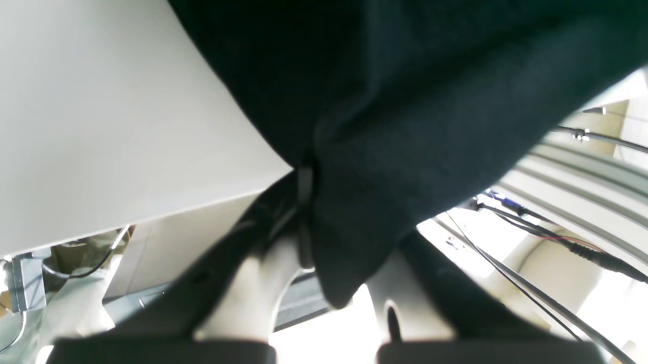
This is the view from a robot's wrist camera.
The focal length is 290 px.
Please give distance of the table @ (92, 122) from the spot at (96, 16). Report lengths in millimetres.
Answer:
50
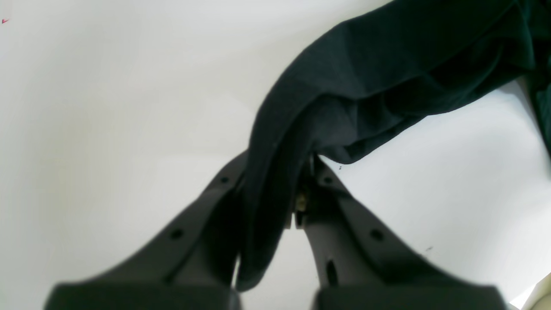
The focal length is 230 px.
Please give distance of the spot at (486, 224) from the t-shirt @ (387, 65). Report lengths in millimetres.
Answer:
190
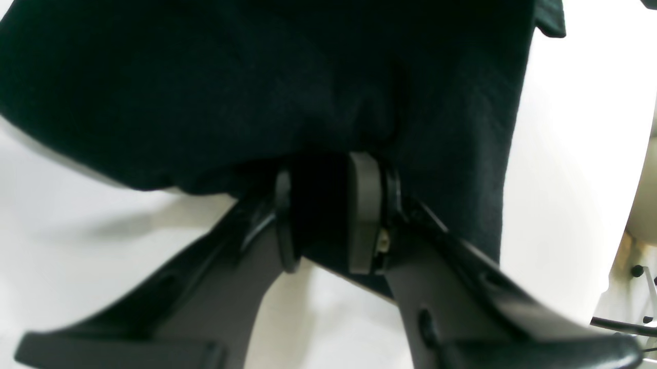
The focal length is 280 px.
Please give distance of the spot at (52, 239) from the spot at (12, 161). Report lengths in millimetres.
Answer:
27
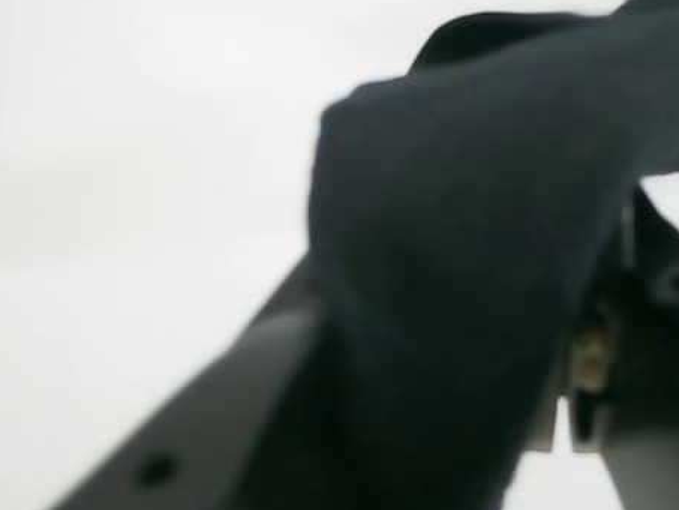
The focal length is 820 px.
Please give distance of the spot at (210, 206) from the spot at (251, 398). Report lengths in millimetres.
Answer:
171
